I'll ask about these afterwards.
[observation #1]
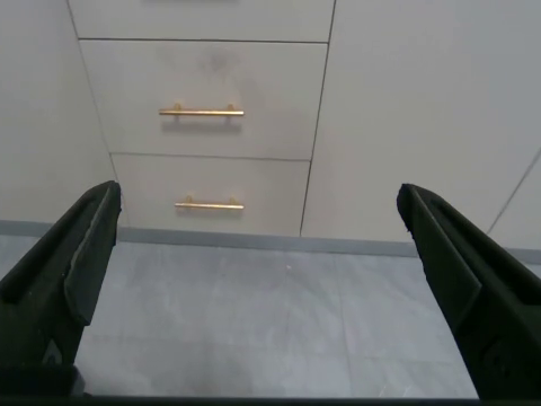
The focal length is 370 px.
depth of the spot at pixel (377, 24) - 60.0 cm
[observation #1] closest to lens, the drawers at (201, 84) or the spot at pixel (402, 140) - the drawers at (201, 84)
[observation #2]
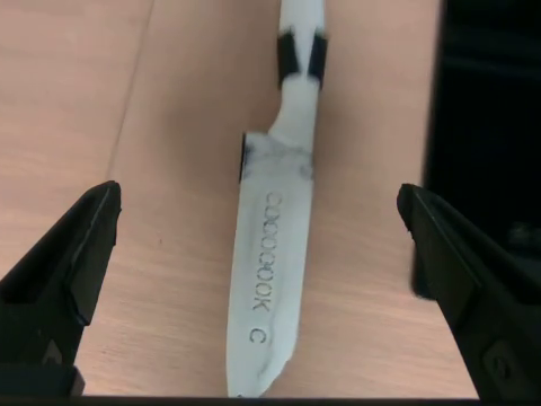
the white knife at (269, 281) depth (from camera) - 21.1 cm
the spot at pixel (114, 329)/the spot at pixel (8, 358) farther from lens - the spot at pixel (114, 329)
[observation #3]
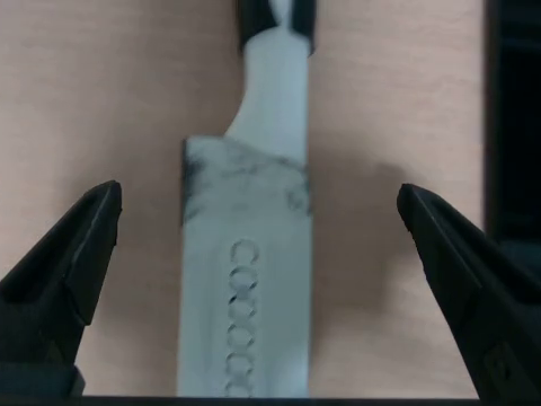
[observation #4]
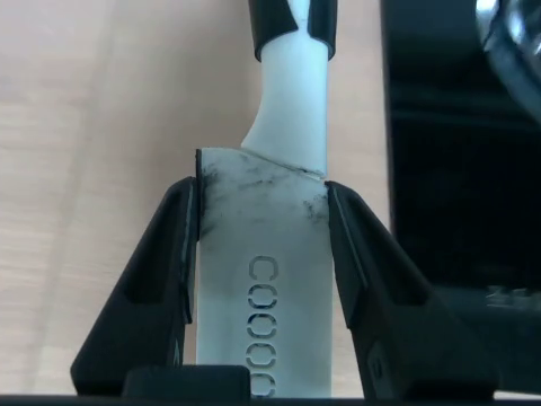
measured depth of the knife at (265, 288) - 11.3 cm
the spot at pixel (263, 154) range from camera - 11.9 cm
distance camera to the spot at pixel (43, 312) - 19.5 cm
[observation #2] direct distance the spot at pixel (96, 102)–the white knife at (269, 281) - 16.0 cm
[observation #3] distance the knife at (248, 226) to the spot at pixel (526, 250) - 10.7 cm
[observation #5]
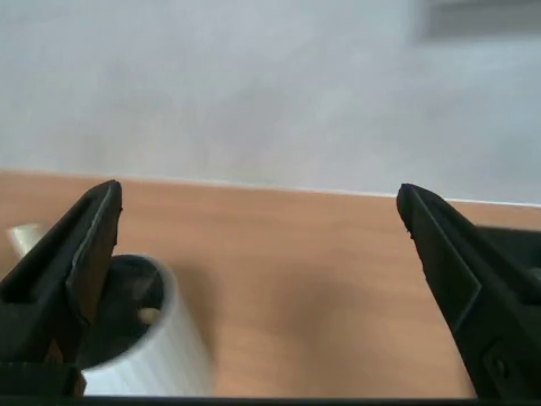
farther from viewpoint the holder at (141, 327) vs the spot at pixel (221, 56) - the spot at pixel (221, 56)
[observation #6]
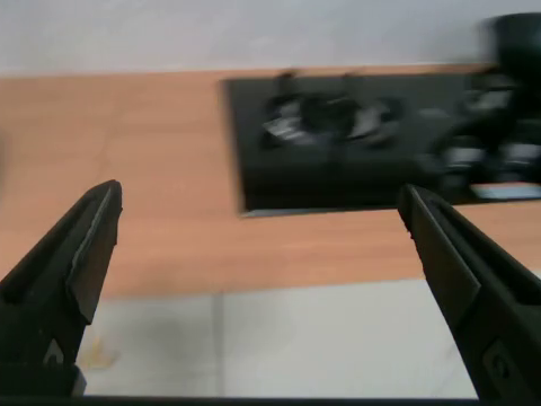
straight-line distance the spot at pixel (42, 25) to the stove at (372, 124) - 67.9 cm
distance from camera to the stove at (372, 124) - 59.6 cm
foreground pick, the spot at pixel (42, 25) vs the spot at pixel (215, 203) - the spot at pixel (215, 203)
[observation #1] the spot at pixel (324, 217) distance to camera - 91.7 cm
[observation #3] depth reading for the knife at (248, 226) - 12.3 cm
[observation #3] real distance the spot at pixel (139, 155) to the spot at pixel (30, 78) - 5.3 cm
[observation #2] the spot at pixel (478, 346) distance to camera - 9.4 cm
